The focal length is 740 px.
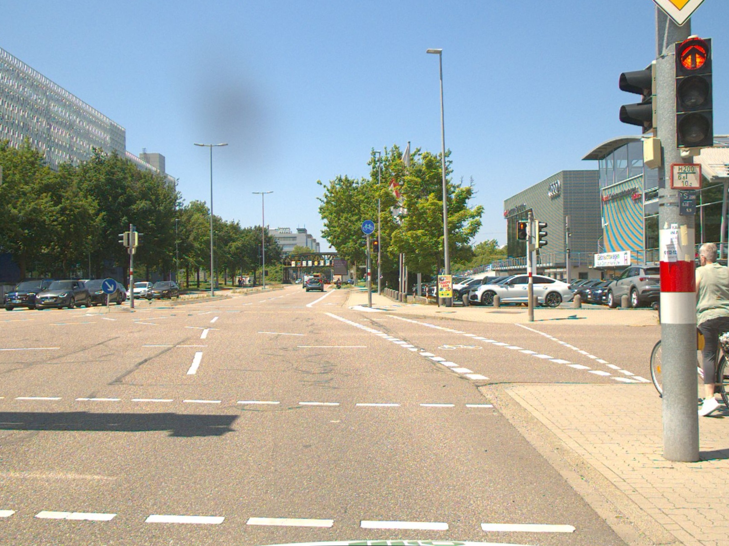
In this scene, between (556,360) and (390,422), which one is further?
(556,360)

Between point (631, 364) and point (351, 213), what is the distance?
54059mm

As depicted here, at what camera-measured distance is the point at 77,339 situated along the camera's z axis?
1680cm

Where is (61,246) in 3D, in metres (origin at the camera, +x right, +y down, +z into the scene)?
(-29.65, -2.47, 72.03)

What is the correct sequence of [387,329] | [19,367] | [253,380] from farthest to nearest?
[387,329] > [19,367] > [253,380]

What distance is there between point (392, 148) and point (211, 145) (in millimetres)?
19644

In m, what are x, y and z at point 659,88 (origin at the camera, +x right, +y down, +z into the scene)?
(2.55, -1.51, 6.31)

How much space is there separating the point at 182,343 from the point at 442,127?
58.7 ft

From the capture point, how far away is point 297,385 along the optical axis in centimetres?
982

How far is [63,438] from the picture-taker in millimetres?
6628

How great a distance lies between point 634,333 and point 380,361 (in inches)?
312

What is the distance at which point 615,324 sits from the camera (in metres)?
21.0

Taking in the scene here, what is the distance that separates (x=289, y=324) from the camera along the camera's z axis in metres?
21.9

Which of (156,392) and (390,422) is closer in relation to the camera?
(390,422)

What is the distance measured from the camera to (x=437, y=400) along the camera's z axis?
8.76 metres

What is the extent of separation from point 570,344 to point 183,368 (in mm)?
7878

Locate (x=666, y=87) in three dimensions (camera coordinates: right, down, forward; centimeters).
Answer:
(252, -148, 611)

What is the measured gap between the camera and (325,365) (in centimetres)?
1184

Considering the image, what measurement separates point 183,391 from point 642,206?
51210mm

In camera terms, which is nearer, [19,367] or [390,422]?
[390,422]

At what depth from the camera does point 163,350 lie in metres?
14.2

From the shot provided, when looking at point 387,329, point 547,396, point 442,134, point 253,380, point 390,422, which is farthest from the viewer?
point 442,134

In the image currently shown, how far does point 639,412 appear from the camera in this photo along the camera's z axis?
309 inches
